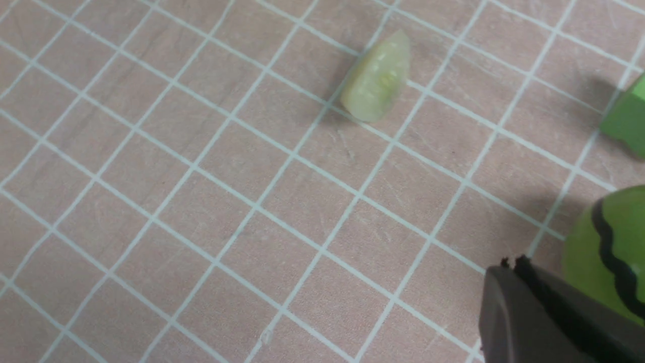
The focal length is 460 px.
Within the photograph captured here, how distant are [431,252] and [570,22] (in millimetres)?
176

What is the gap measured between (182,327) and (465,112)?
210 millimetres

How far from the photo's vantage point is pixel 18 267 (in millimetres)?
277

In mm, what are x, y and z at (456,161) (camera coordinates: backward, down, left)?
(-274, -17, -75)

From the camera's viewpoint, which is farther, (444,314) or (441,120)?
(441,120)

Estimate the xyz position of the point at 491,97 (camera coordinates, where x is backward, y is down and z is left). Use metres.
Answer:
(-0.284, -0.058, -0.099)

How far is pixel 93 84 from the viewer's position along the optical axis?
0.31 metres

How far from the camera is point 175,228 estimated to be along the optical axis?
277 mm

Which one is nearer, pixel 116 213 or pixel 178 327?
pixel 178 327

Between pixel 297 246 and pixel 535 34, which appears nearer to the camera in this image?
pixel 297 246

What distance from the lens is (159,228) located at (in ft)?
0.91

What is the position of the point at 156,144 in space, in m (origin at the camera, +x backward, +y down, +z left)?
(-0.295, -0.029, 0.113)

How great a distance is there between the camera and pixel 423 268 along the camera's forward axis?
0.846ft

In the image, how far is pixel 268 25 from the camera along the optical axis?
0.31 metres

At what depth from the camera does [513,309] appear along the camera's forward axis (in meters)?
0.09

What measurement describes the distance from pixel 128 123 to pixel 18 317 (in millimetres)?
133

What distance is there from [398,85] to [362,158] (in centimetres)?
5.1

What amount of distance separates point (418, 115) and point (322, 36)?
85 mm

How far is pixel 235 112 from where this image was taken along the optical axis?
0.973 ft

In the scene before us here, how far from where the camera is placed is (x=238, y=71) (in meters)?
0.30

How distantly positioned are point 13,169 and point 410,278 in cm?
26.2
